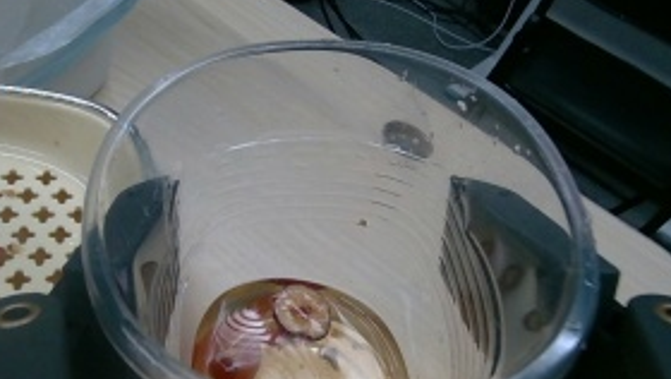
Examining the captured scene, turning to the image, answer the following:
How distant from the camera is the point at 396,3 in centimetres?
214.5

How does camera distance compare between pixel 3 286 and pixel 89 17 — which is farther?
pixel 89 17

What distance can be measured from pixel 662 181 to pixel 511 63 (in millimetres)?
360

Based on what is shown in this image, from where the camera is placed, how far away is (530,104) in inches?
43.49

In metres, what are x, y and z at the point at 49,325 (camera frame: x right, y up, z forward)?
(-0.036, -0.017, 0.062)

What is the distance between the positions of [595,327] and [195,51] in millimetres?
429

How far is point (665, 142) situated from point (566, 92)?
0.208 m

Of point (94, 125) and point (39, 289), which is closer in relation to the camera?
point (39, 289)

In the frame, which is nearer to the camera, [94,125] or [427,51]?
[94,125]

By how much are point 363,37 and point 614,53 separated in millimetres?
890

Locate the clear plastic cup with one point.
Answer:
(334,253)

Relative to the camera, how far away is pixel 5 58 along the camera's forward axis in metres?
0.246

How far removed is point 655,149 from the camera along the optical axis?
109.1 centimetres

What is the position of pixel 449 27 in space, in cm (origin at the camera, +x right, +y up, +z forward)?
(44.7, 65.0, 215.3)

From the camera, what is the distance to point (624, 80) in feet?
3.951

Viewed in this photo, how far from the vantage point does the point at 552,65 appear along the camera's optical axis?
1.188 meters

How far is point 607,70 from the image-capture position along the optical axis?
122.6cm

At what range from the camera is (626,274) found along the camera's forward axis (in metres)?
0.457
